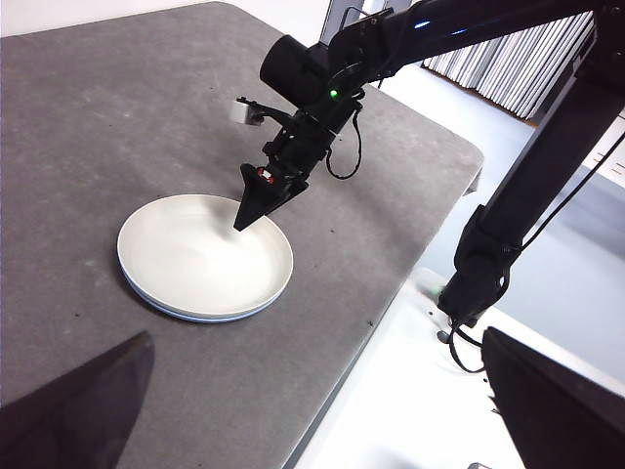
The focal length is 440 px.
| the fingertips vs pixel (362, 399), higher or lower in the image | Higher |
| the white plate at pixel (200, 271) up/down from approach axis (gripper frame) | Down: 15.5 centimeters |
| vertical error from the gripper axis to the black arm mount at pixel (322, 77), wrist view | Up: 6.2 centimeters |
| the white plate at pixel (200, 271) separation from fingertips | 43.2 centimeters |
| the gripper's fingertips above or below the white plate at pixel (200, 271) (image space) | Below |
